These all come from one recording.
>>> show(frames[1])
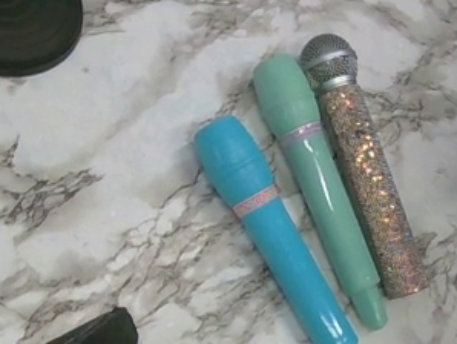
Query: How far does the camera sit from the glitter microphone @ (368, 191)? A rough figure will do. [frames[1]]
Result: about 49 cm
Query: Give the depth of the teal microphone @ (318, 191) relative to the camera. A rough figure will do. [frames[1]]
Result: about 48 cm
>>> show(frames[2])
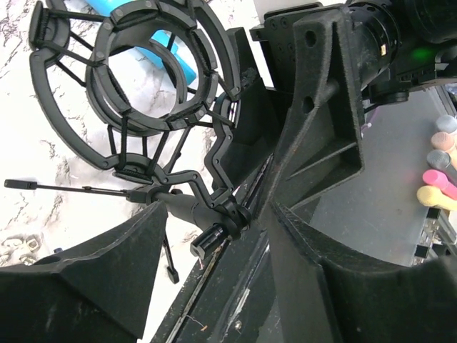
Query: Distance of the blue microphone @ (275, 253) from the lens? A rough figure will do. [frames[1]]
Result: about 45 cm
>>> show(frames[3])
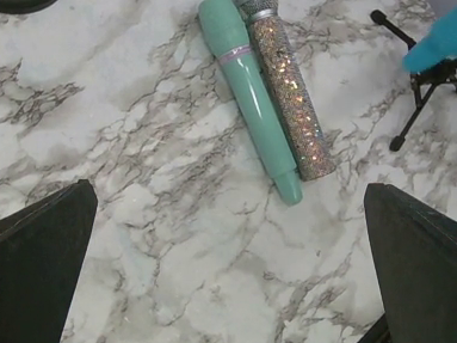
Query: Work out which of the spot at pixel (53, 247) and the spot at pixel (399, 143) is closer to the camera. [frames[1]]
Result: the spot at pixel (53, 247)
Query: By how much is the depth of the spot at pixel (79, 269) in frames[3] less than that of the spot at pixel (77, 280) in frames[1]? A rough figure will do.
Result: 28 cm
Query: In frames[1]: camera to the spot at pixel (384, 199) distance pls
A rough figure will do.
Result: about 49 cm
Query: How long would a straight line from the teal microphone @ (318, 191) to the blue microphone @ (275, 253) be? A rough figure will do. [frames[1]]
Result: about 7 cm
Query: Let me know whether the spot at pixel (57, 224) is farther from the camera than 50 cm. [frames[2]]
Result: no
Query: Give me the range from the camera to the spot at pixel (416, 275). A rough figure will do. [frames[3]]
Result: about 11 cm
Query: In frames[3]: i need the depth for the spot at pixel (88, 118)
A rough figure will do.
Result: about 44 cm
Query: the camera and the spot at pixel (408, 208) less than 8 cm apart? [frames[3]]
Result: no
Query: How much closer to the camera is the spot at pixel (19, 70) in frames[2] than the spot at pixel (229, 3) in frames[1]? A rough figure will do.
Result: 30 cm
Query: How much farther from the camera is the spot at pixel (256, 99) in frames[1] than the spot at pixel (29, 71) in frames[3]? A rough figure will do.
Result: 10 cm
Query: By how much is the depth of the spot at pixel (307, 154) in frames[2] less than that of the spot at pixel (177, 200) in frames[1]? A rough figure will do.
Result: 29 cm
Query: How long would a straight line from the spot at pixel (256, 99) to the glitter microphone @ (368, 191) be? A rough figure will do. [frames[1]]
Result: about 12 cm
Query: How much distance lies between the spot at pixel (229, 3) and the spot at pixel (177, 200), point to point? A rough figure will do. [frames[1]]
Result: about 19 cm
